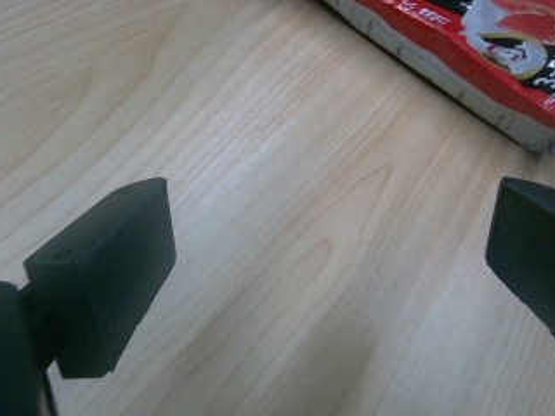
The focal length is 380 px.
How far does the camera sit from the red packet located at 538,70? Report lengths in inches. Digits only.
6.4
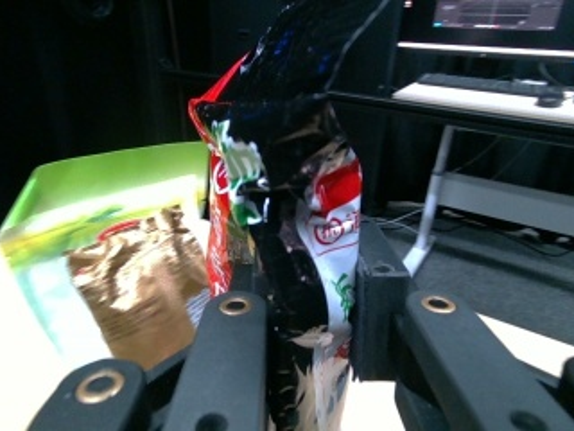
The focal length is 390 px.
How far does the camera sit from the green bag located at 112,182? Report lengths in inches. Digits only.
11.1
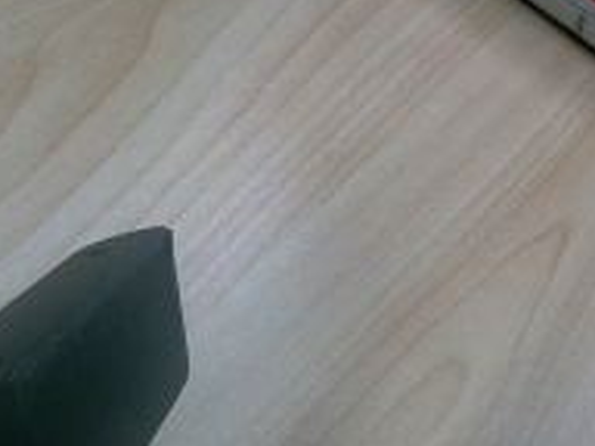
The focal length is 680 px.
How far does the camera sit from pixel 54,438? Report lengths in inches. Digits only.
2.7
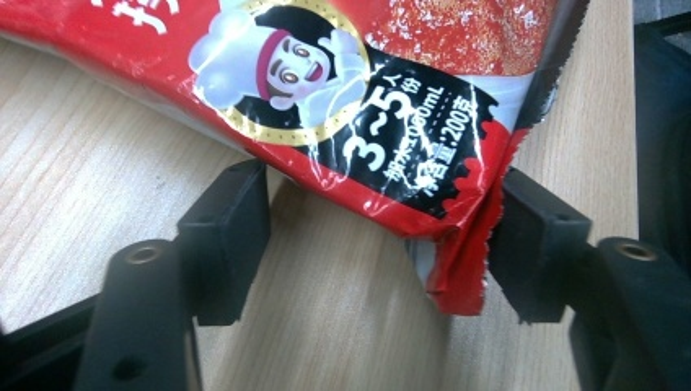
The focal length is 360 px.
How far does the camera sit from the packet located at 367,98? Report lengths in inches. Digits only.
3.0
